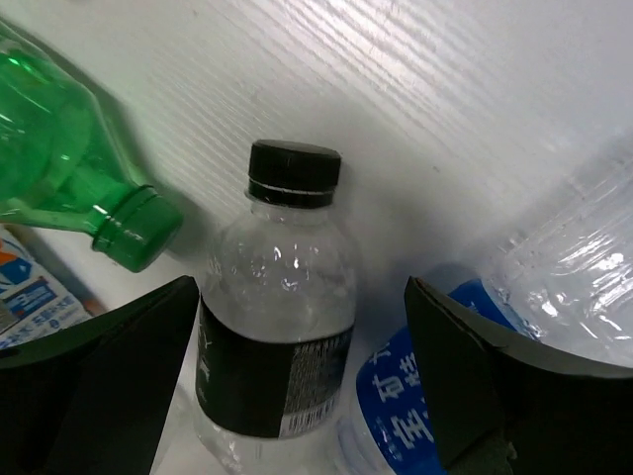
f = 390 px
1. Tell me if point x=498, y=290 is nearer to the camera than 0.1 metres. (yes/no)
No
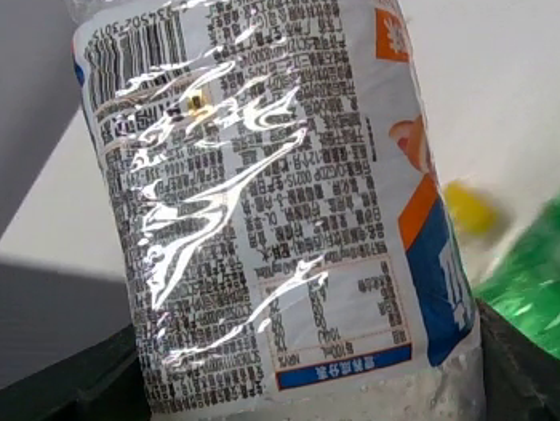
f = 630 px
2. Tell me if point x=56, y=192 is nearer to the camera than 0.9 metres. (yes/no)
Yes
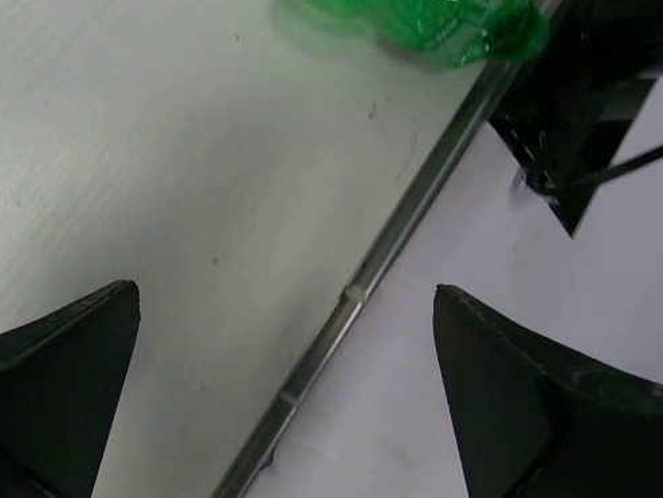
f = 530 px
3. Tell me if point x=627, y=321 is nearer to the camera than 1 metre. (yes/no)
Yes
